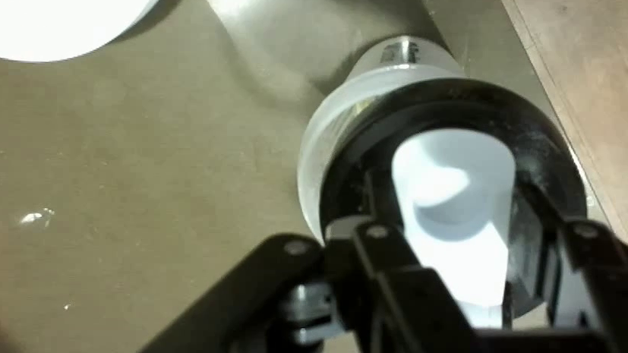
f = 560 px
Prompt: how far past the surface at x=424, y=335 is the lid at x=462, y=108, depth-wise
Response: 82 mm.

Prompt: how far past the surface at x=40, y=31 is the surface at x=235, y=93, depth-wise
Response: 72 mm.

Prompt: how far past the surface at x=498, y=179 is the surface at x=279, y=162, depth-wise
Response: 215 mm.

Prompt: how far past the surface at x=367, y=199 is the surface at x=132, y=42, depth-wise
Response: 204 mm.

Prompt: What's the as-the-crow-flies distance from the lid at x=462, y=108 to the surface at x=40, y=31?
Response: 221 mm.

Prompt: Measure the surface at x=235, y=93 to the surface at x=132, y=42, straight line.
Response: 70 mm.

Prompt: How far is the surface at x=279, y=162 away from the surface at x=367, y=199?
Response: 227 mm.

